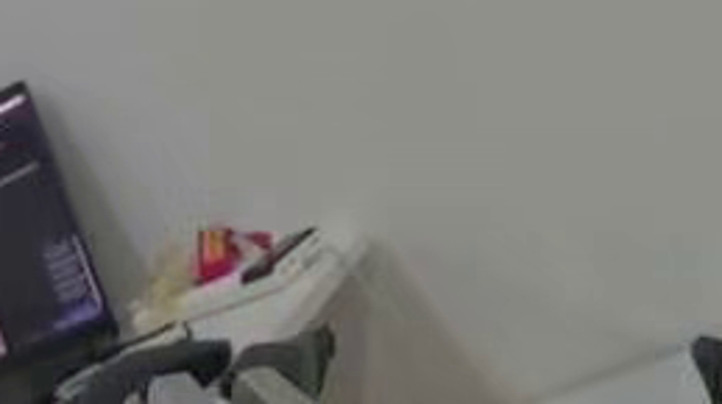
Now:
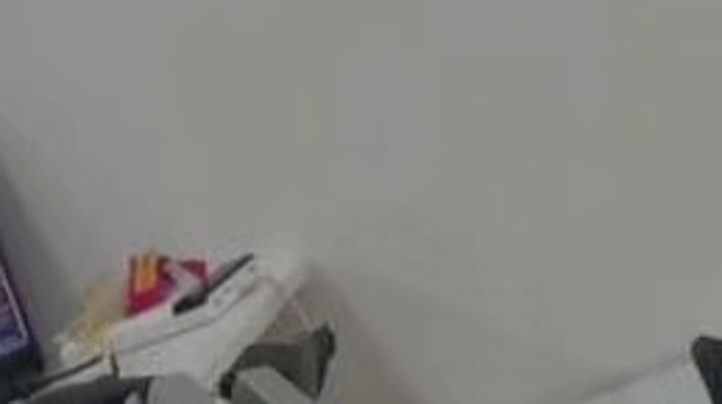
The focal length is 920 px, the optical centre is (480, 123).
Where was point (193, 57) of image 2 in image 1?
[256, 36]
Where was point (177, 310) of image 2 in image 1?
[245, 279]
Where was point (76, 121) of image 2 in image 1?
[145, 99]
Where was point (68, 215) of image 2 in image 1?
[138, 189]
